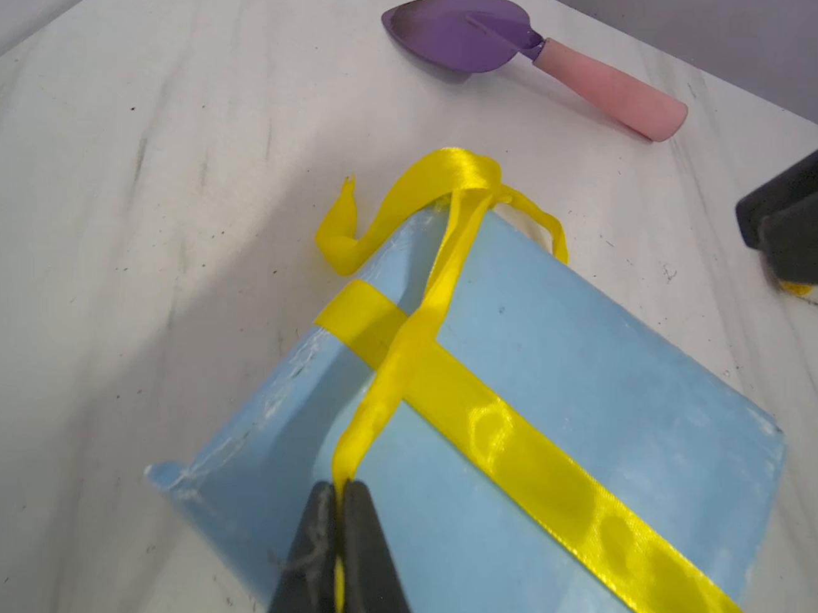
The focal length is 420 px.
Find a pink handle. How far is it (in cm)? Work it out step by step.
Pixel: (634, 102)
Edges: (539, 54), (679, 127)
Apparent size = sqrt((679 - 539)^2 + (127 - 54)^2) = 158 px
True size: about 10.1 cm
Distance from the camera = focal length * true size / apparent size = 420 * 10.1 / 158 = 26.8 cm
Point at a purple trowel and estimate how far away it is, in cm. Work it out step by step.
Pixel: (467, 31)
Edges: (398, 6), (687, 107)
Apparent size = sqrt((687 - 398)^2 + (107 - 6)^2) = 306 px
True size: about 20.4 cm
Distance from the camera = focal length * true size / apparent size = 420 * 20.4 / 306 = 28.0 cm
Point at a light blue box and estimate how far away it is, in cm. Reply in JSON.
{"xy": [659, 430], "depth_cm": 12.4}
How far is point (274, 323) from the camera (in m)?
0.206
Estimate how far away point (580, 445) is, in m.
0.119
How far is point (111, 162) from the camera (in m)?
0.233
